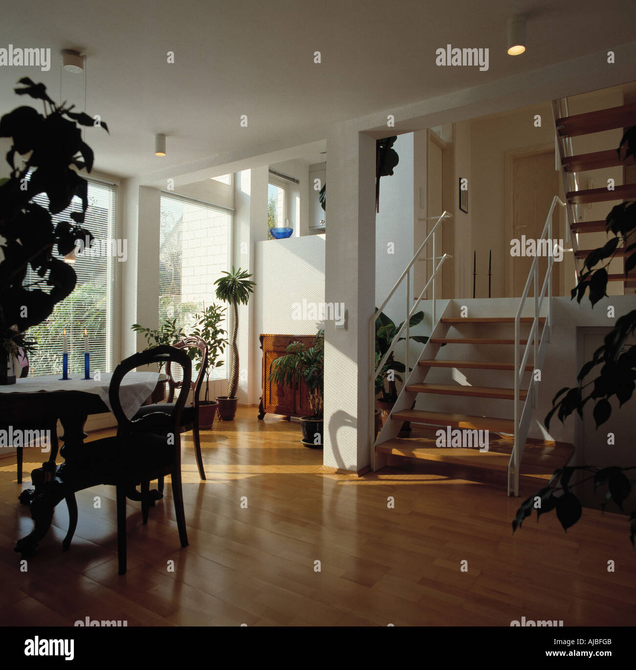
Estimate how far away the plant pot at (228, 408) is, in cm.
565.2
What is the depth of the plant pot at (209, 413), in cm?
519.1
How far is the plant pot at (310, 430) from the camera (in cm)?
448.4
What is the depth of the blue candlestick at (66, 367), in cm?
317.8
